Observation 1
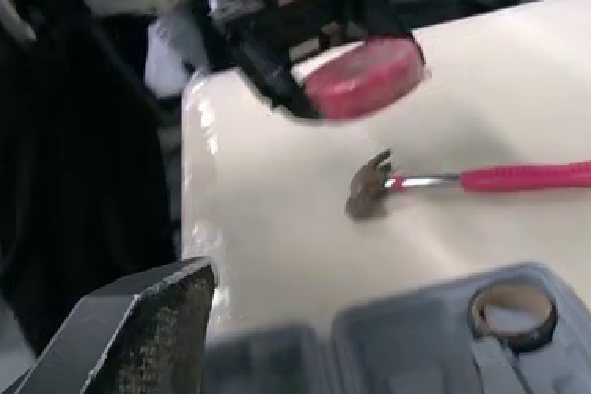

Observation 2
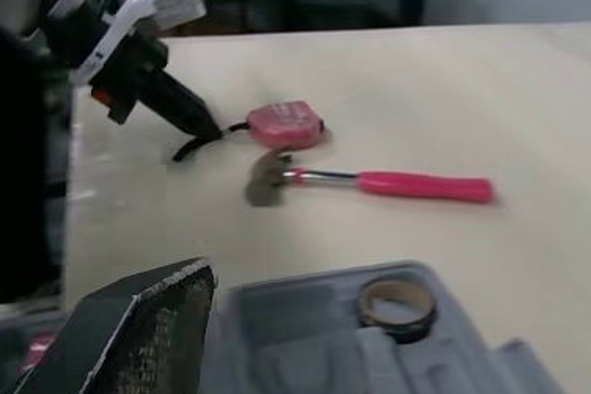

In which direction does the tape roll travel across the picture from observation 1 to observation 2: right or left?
left

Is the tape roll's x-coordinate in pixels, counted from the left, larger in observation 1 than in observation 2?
yes

